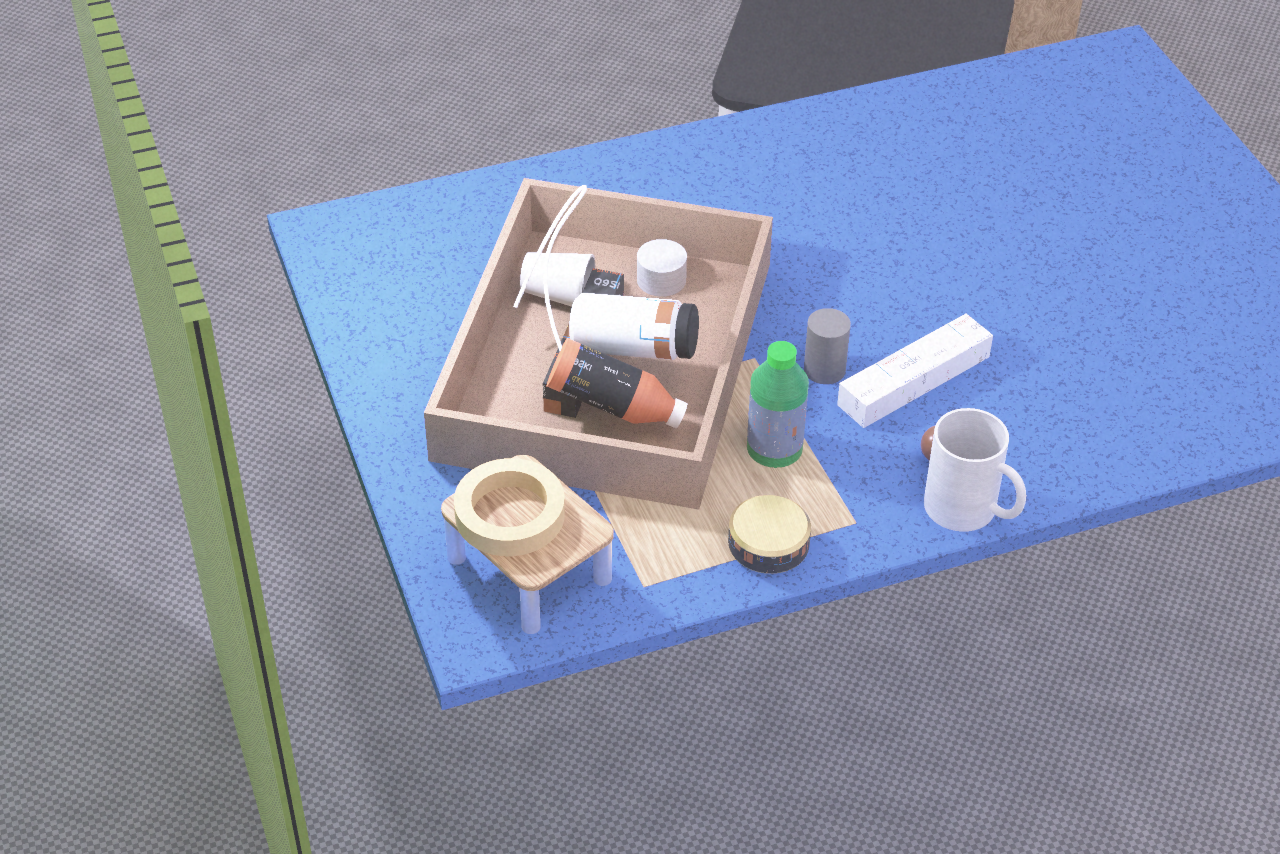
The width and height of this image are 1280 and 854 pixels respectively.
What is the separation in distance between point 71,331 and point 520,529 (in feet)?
5.798

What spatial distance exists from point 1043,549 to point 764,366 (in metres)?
1.208

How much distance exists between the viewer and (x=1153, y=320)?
247.7 centimetres

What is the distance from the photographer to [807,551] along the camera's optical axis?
2216 millimetres

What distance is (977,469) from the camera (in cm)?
218.0

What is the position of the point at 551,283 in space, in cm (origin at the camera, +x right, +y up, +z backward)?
(-10.1, 16.4, -244.2)

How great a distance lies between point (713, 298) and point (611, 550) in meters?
0.442

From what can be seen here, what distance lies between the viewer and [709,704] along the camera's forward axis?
310.4 centimetres

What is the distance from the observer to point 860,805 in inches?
117.51

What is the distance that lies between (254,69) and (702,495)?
218.9 cm

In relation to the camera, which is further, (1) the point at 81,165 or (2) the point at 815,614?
(1) the point at 81,165

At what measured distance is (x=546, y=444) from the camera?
225.0 centimetres

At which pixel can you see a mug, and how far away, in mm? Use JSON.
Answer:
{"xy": [969, 471], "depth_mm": 2183}

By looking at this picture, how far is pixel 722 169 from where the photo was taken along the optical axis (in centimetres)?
266.2

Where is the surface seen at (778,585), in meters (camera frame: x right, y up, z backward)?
(0.142, -0.163, -2.197)

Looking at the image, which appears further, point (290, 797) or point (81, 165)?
point (81, 165)

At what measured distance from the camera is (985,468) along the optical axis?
7.158ft

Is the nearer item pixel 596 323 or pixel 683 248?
pixel 596 323
